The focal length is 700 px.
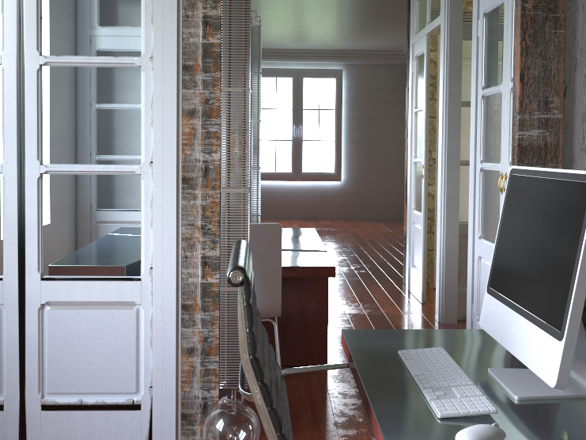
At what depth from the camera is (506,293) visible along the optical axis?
1.66m

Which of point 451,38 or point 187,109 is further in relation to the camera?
point 451,38

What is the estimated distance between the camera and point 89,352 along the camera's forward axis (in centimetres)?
288

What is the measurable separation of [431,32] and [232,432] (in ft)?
12.5

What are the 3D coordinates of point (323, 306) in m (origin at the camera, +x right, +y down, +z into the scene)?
(0.17, 0.49, 4.04)

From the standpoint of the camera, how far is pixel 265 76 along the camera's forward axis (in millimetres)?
12177

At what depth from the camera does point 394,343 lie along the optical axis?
191 centimetres

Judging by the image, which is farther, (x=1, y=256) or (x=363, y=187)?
(x=363, y=187)

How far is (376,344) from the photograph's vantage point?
190cm

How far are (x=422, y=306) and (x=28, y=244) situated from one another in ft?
11.8

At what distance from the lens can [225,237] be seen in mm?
2795

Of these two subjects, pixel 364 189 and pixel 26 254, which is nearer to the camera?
pixel 26 254

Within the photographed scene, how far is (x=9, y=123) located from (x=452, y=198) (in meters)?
3.22

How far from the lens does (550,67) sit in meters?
2.70

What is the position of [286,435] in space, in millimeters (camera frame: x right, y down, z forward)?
(-12, 420, 1396)

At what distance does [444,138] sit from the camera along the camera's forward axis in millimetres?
5002

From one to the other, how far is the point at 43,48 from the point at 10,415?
148 centimetres

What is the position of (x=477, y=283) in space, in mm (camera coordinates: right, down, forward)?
(1103, 379, 4217)

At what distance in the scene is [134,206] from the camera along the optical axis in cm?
283

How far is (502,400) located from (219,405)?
144 cm

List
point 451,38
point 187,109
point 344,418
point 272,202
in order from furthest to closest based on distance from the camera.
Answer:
point 272,202, point 451,38, point 344,418, point 187,109

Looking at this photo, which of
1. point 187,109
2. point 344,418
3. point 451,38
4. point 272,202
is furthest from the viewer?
point 272,202

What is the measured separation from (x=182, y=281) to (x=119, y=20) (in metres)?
1.07
